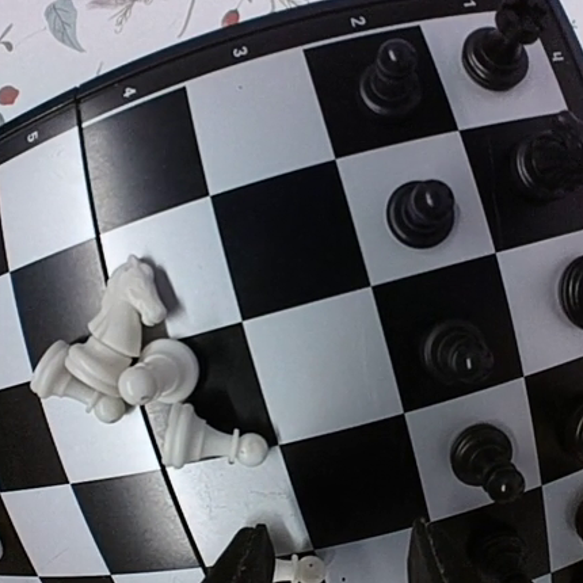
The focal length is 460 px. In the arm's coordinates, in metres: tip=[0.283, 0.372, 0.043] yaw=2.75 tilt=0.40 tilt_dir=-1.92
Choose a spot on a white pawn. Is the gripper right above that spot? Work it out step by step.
White pawn: at (191, 441)
Spot straight below the gripper: (338, 511)
Gap right in the image ~ -0.031 m
Gap up in the image ~ 0.023 m
Image right, in the arm's axes = (cos(yaw), sin(yaw)) = (cos(2.75), sin(2.75)) = (-0.924, 0.382)
Image up, in the arm's axes = (-sin(yaw), cos(yaw)) = (-0.382, -0.924)
Move = gap right * image right + gap up * image up = -0.031 * (-0.924, 0.382) + 0.023 * (-0.382, -0.924) = (0.020, -0.033) m
New position = tip + move = (0.283, 0.372) + (0.020, -0.033) = (0.303, 0.339) m
Length of the move = sqrt(0.020**2 + (-0.033)**2) = 0.039 m
Lined up (within 0.02 m)? 0.039 >= 0.02, so no
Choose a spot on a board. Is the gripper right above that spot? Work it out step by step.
Board: at (223, 159)
Spot straight below the gripper: (338, 511)
Gap right in the image ~ -0.026 m
Gap up in the image ~ 0.089 m
Image right, in the arm's axes = (cos(yaw), sin(yaw)) = (cos(2.75), sin(2.75)) = (-0.924, 0.382)
Image up, in the arm's axes = (-sin(yaw), cos(yaw)) = (-0.382, -0.924)
Move = gap right * image right + gap up * image up = -0.026 * (-0.924, 0.382) + 0.089 * (-0.382, -0.924) = (-0.010, -0.092) m
New position = tip + move = (0.283, 0.372) + (-0.010, -0.092) = (0.273, 0.280) m
Length of the move = sqrt((-0.010)**2 + (-0.092)**2) = 0.093 m
Lined up (within 0.02 m)? 0.093 >= 0.02, so no
